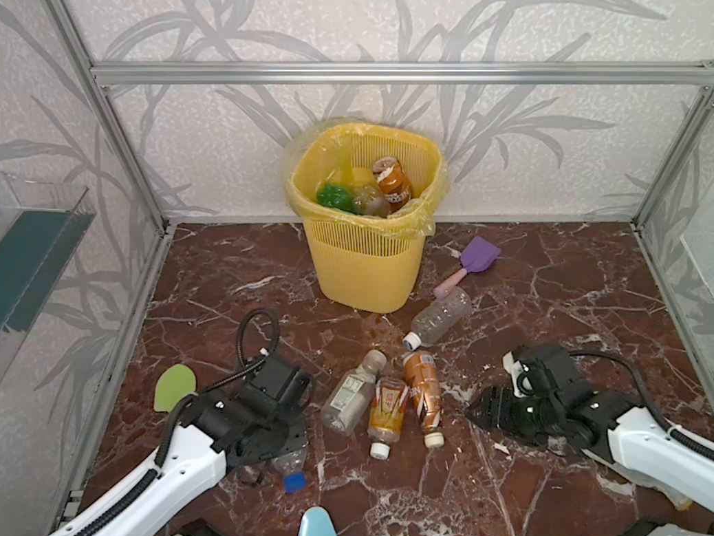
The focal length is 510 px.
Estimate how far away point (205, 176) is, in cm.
117.6
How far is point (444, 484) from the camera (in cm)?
85.0
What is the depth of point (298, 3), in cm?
89.4
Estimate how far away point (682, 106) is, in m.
1.05
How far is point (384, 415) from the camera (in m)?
0.86
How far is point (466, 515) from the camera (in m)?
0.81
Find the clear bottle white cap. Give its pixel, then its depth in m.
(441, 318), 0.996 m
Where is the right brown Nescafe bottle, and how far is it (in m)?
(394, 184), 1.007 m
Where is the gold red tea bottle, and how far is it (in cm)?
(388, 403), 88.0 cm
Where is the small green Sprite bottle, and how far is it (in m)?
(336, 196), 1.002 m
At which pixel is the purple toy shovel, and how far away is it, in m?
(479, 254), 1.169 m
